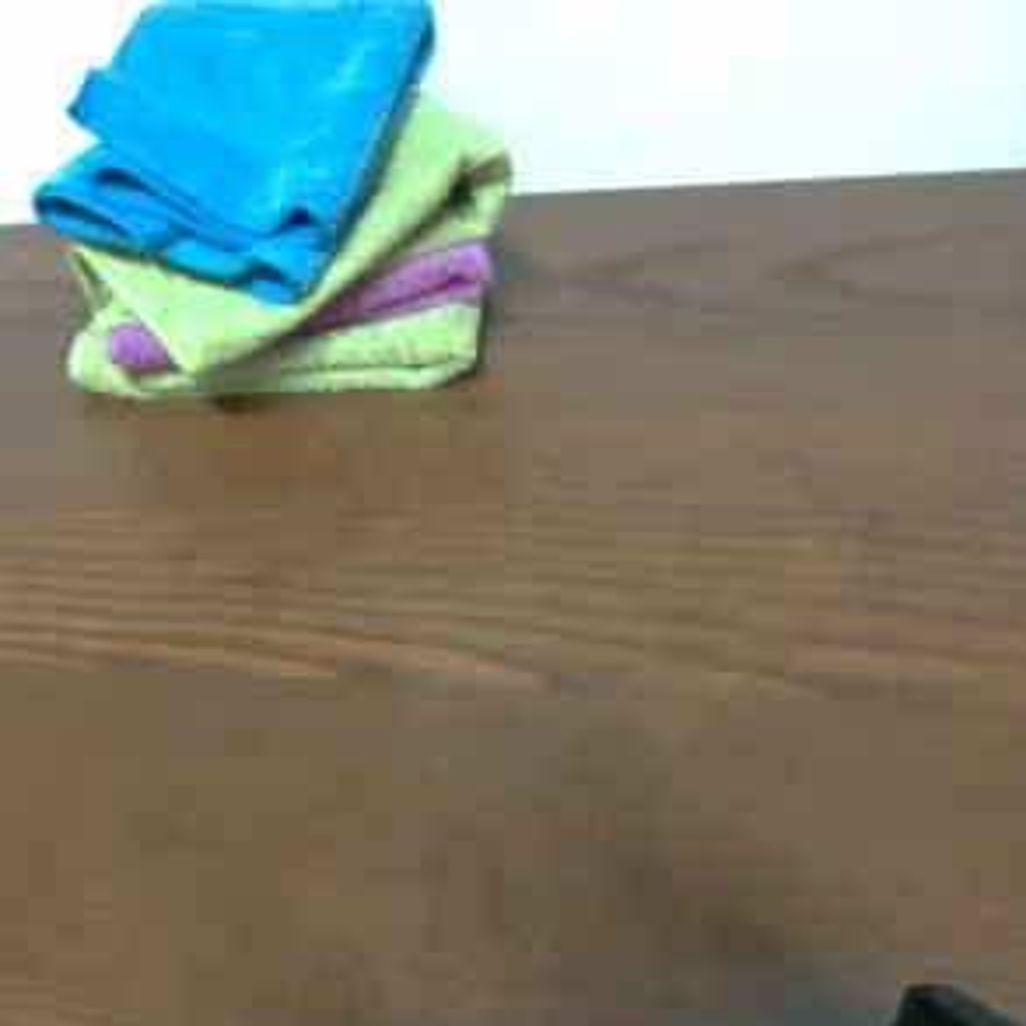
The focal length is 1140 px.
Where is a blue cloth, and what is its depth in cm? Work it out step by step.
Location: (246, 103)
Edge pixels: (114, 65), (378, 170)
Apparent size = √((378 − 114)² + (170 − 65)²) = 284 px
Real size ≈ 11.3 cm
Depth = focal length × real size ÷ apparent size = 1140 × 11.3 ÷ 284 = 45.4 cm
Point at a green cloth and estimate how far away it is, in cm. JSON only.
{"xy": [411, 351], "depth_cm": 44.1}
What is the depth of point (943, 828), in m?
0.27
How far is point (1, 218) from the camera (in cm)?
68.2
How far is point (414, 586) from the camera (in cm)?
36.3
